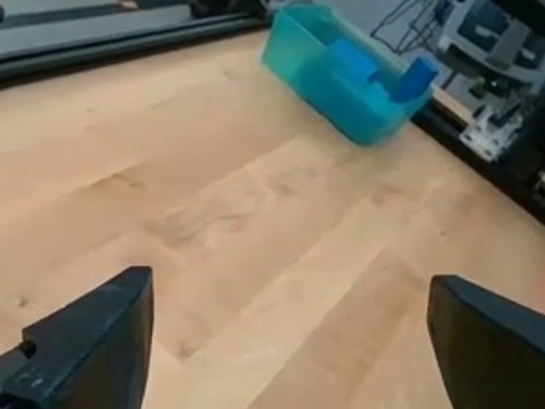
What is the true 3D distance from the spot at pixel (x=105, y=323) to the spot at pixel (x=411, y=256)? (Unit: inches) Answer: 20.1
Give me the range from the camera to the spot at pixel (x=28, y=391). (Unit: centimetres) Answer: 6.2
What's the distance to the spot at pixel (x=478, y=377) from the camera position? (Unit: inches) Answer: 3.6
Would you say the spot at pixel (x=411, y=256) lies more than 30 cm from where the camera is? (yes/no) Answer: Yes.
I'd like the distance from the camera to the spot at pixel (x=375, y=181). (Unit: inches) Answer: 25.0
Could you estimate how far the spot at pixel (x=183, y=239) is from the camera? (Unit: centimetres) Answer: 43.8
